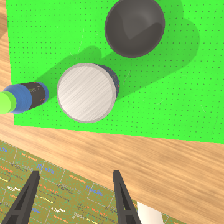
Q1. Please compare the bowl at <134, 27> and the can at <88, 92> and say which is nearer to the camera. Tell me briefly.
A1. Should be the can.

Q2. Depth ordering question: pixel <172, 38> in front of the bottle at <20, 97> relative to the camera?
A2. no

Q3. How do pixel <91, 113> and pixel <130, 71> compare, which is closer to the camera? Tell me briefly.
A3. It looks like pixel <91, 113> is nearer.

